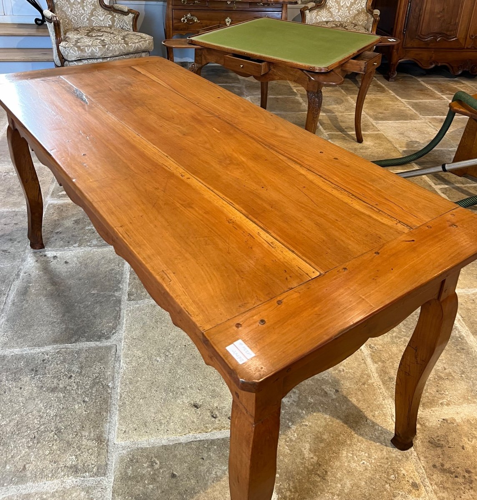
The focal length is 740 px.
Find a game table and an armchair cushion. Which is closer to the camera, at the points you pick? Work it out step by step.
Game table: at (290, 58), depth ≈ 332.0 cm
Armchair cushion: at (102, 43), depth ≈ 423.2 cm
Depths: 332.0 < 423.2
Closer to the camera: game table
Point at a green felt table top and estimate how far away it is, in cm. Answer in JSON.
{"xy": [287, 43], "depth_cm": 356.3}
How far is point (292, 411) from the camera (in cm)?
239.0
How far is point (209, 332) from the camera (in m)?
1.784
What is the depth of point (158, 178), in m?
2.196
